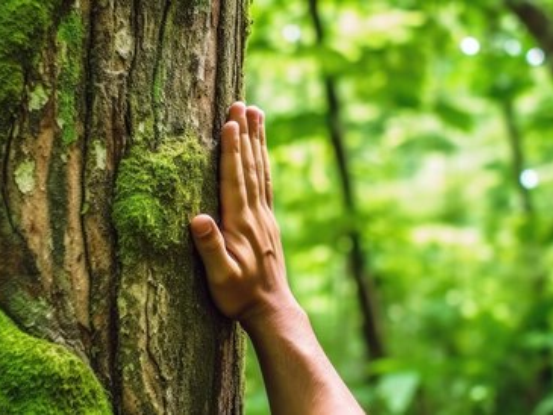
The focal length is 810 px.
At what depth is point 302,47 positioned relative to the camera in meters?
4.64

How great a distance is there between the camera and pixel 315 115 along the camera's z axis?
16.7 ft

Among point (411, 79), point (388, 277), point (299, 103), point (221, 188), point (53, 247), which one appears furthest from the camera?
point (299, 103)

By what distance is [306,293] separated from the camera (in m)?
8.97

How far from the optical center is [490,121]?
1143 cm

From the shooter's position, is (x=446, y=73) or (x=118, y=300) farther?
(x=446, y=73)

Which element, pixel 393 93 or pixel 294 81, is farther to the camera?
pixel 294 81

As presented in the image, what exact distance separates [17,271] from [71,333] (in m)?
0.15

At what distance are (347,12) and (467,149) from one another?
19.0ft

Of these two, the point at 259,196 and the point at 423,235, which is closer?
the point at 259,196

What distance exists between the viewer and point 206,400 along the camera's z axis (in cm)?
170

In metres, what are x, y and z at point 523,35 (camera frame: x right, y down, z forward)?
(2.15, -1.50, 7.06)

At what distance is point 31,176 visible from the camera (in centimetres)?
147

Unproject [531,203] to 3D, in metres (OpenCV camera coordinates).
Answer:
(2.55, -0.04, 8.13)

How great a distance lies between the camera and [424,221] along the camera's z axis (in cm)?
825

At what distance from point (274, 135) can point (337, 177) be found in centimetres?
83

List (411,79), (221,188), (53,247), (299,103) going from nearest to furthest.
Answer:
(53,247) → (221,188) → (411,79) → (299,103)

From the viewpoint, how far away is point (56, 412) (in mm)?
1382

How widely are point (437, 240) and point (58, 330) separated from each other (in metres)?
4.94

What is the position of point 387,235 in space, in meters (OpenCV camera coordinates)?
(0.74, 0.19, 5.39)

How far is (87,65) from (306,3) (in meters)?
3.78

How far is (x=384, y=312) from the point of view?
6.45m

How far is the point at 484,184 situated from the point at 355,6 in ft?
19.4
